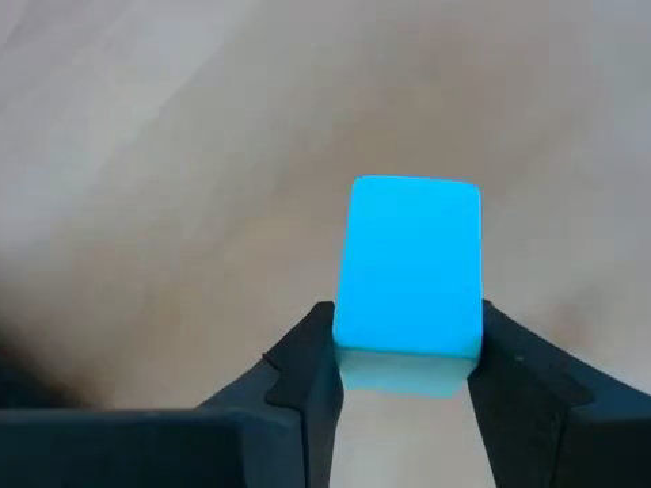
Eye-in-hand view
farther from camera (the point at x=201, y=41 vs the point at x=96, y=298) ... the point at x=96, y=298
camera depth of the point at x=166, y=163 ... 16.3 centimetres
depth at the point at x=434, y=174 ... 14.9 centimetres
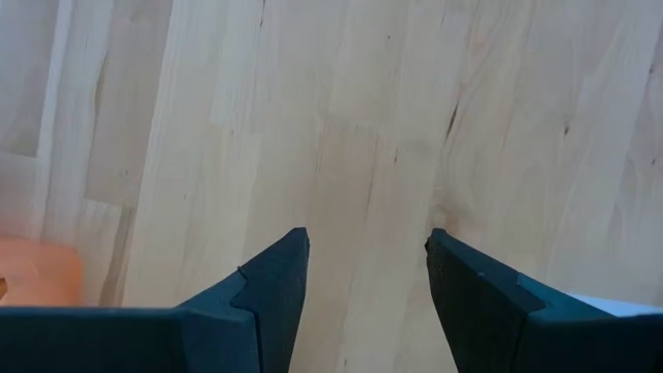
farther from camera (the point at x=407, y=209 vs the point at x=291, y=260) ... the point at x=407, y=209
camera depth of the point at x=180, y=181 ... 27.6 centimetres
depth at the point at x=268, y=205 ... 27.4 centimetres
